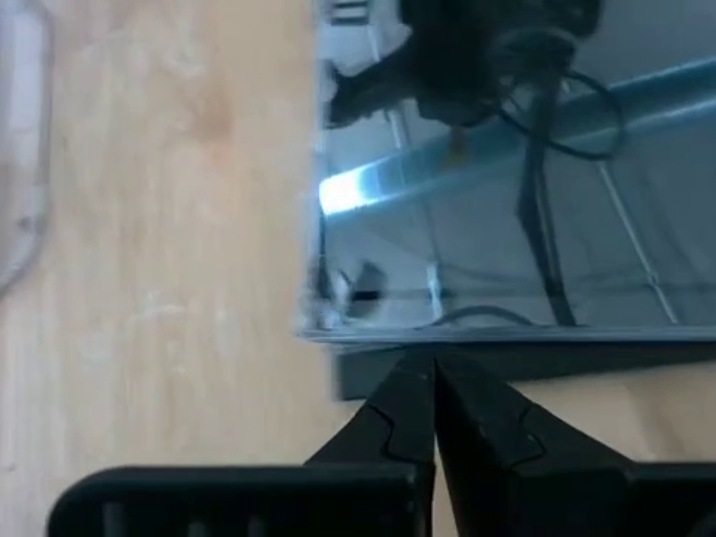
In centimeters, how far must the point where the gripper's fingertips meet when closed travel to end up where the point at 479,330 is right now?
1.5

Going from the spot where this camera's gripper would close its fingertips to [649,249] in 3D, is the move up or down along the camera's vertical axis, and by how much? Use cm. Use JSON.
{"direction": "up", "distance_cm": 2.5}

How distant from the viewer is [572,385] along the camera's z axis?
11.7cm

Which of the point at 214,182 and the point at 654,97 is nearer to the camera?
the point at 654,97

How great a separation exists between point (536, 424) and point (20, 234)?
191 millimetres

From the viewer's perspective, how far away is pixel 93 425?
5.91 inches

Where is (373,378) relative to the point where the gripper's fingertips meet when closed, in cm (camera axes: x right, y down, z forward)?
(-1.2, 0.8, 1.5)

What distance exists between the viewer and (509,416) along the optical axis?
70mm

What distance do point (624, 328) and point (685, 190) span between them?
0.126 ft

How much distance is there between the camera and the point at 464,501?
0.264ft

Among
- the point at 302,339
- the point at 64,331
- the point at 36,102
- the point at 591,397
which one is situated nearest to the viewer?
the point at 591,397

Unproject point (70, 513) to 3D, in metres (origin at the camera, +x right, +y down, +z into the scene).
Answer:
(-0.022, 0.019, 0.038)

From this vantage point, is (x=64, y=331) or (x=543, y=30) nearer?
(x=543, y=30)

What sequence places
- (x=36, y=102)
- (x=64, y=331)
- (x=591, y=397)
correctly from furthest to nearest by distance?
(x=36, y=102)
(x=64, y=331)
(x=591, y=397)

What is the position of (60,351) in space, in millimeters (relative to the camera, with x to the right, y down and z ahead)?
(-97, 27, 162)

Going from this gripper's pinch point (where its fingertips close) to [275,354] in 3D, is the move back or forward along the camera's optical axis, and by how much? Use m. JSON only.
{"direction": "forward", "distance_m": 0.033}

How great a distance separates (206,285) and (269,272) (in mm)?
21

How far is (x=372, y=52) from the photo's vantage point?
0.148m

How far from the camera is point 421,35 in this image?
0.145m

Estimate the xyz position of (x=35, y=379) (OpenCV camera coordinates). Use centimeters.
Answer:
(-10.5, 3.6, 16.1)

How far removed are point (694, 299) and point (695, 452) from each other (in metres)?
0.036

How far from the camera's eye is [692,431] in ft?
0.357

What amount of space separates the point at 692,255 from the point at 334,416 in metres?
0.098

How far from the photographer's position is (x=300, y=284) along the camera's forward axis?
147 mm

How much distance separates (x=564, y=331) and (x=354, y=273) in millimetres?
53

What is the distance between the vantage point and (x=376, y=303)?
4.72 inches

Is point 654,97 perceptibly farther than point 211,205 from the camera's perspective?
No
